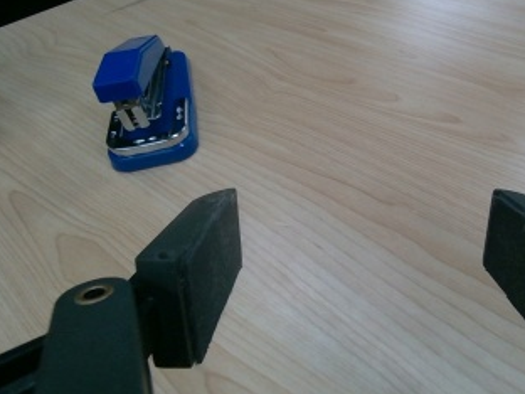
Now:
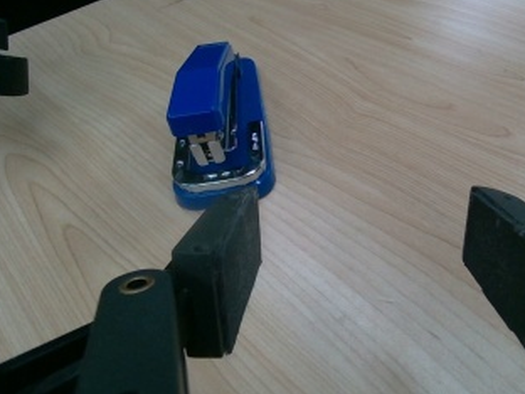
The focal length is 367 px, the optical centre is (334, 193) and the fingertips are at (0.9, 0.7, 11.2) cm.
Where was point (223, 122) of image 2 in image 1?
[146, 94]
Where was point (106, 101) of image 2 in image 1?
[51, 93]
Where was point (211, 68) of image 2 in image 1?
[134, 50]
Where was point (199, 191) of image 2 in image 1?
[131, 154]
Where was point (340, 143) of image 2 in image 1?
[256, 114]
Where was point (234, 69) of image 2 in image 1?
[164, 59]
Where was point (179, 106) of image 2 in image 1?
[103, 77]
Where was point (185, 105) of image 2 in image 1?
[109, 76]
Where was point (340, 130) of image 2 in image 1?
[257, 104]
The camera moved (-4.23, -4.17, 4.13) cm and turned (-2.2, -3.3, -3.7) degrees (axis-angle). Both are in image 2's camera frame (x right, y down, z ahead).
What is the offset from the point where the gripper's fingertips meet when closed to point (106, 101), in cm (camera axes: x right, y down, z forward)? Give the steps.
In image 1: (51, 93)
Lens distortion: small
With the camera's turn undone = (51, 93) rotated by (2.2, 3.3, 3.7) degrees = (87, 65)
Disparity in y = 65 − 101 = -36 px
Pixels from centre = 65 − 193 = -128 px
Depth = (focal length × move down − pixels from centre × move ahead) / disparity = (367 × (-4.17) − (-128) × 4.13) / (-36) = (-1530.39 − (-528.64)) / (-36) = -1001.75 / (-36) = 27.8 cm
Right of the camera = (x − centre x) × depth / focal length = (106 − 334) × 27.8 / 367 = -17.3 cm
Down from the camera = (y − centre y) × depth / focal length = (101 − 193) × 27.8 / 367 = -7.0 cm
Offset = (right, down, depth) − fingertips = (-17.3, -7.0, 27.8) − (0.9, 0.7, 11.2) = (-18.2, -7.7, 16.6) cm
Would the fingertips close on that exact spot? no
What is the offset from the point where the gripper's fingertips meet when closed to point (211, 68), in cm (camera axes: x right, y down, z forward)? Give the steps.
In image 1: (134, 50)
Lens distortion: small
With the camera's turn undone = (134, 50) rotated by (2.2, 3.3, 3.7) degrees = (167, 26)
Disparity in x = 167 − 211 = -44 px
Pixels from centre = 167 − 334 = -167 px
Depth = (focal length × move right − pixels from centre × move ahead) / disparity = (367 × (-4.23) − (-167) × 4.13) / (-44) = (-1552.41 − (-689.71)) / (-44) = -862.7 / (-44) = 19.6 cm
Right of the camera = (x − centre x) × depth / focal length = (211 − 334) × 19.6 / 367 = -6.6 cm
Down from the camera = (y − centre y) × depth / focal length = (68 − 193) × 19.6 / 367 = -6.7 cm
Offset = (right, down, depth) − fingertips = (-6.6, -6.7, 19.6) − (0.9, 0.7, 11.2) = (-7.5, -7.4, 8.4) cm
Would the fingertips close on that exact spot? no
